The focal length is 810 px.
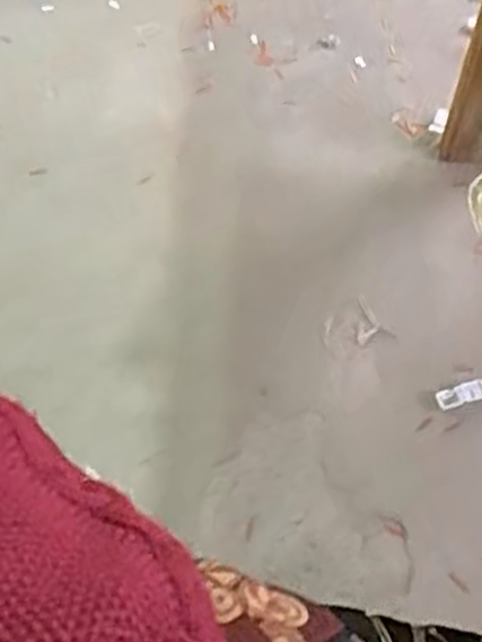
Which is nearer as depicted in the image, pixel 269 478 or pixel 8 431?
pixel 8 431

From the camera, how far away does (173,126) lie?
3.596 ft

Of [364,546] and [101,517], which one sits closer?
[101,517]

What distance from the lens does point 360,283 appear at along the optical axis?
3.167 feet

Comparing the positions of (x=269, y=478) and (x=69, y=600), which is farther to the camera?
(x=269, y=478)

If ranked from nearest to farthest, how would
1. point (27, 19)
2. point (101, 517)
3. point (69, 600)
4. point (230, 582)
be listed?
point (69, 600), point (101, 517), point (230, 582), point (27, 19)

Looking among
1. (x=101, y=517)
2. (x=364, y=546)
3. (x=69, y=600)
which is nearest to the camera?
(x=69, y=600)

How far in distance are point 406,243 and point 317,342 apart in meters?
0.18

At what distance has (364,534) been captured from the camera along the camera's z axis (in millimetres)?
854

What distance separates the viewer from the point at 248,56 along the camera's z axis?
1166 mm

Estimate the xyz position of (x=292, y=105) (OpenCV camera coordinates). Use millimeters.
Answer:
(74, -304, 1115)

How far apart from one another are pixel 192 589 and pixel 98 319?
0.69 m

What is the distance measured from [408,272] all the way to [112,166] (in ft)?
1.33

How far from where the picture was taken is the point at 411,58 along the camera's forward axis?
3.807 feet

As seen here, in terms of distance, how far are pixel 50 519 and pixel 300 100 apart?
928 mm

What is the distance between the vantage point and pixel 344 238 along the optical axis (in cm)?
99.8

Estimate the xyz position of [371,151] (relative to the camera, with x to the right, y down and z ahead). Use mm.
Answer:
(177, -227, 1071)

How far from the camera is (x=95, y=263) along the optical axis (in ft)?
3.27

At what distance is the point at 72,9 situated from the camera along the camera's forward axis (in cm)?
120.1

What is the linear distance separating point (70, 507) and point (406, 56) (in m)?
1.02

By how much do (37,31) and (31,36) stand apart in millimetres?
15

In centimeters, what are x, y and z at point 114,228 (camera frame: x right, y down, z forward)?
(-15.8, -11.7, 101.8)

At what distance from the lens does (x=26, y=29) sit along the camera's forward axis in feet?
3.89
